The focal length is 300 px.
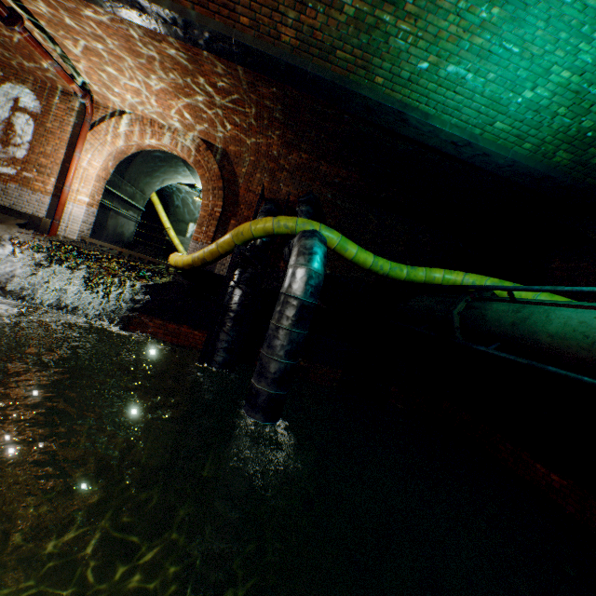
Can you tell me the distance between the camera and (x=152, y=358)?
23.7ft

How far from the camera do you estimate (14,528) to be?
562 centimetres

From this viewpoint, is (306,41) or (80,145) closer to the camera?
(306,41)

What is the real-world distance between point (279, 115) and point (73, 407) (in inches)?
340

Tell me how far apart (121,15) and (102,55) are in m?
2.91

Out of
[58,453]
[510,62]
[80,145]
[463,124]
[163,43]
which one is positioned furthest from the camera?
[80,145]

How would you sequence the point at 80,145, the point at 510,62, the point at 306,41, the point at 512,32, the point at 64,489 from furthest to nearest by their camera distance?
the point at 80,145
the point at 64,489
the point at 306,41
the point at 510,62
the point at 512,32

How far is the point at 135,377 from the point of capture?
721 cm

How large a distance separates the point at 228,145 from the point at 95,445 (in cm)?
886

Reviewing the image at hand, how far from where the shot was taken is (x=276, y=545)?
6.84 metres

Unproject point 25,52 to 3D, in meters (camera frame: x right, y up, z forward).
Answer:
(-7.05, 6.35, 7.71)

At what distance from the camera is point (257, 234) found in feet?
21.2

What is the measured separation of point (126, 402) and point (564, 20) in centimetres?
996

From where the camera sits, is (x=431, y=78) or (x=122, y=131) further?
(x=122, y=131)

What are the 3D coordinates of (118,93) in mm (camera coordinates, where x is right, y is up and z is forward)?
(-4949, 5643, 8227)

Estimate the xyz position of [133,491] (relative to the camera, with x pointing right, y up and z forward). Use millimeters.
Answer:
(-3779, -4443, 6852)

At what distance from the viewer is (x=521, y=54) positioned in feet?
12.7

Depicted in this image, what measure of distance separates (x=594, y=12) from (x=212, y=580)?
887 centimetres

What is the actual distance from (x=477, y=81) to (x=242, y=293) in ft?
17.5

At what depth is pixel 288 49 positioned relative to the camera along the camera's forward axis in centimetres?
466

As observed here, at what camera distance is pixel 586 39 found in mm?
3520

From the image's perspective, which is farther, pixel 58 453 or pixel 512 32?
pixel 58 453

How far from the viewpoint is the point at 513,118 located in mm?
4727
